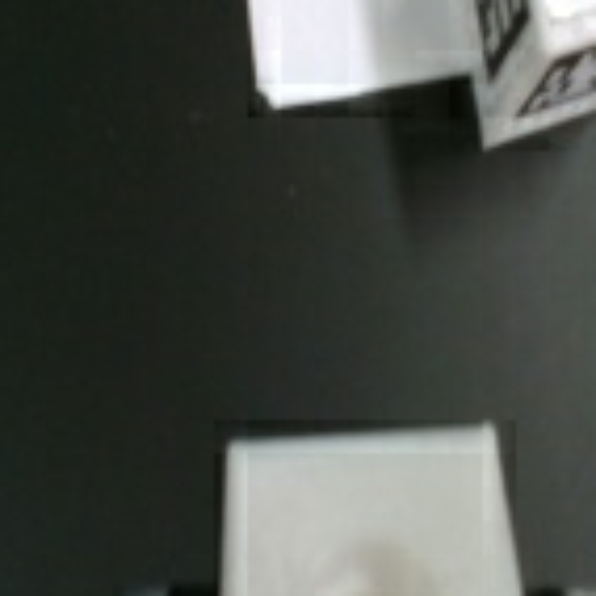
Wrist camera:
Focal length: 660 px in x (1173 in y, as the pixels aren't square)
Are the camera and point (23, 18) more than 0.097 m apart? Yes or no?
Yes
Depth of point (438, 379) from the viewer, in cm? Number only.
14.0
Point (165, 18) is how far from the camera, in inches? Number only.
5.6
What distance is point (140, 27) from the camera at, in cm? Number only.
14.1
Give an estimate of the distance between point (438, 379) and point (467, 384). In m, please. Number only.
0.006
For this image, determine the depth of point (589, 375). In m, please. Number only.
0.144
